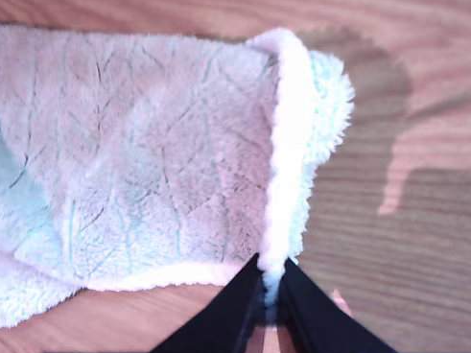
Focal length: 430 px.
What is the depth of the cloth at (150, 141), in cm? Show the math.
Physical size ≈ 10.1 cm
Edges: (149, 288), (152, 35)
Apparent size = √((152 − 149)² + (288 − 35)²) = 253 px
Distance from the camera = focal length × physical size ÷ apparent size = 430 × 10.1 ÷ 253 = 17.2 cm
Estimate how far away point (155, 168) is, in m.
0.169
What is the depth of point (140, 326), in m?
0.189
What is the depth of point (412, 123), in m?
0.138
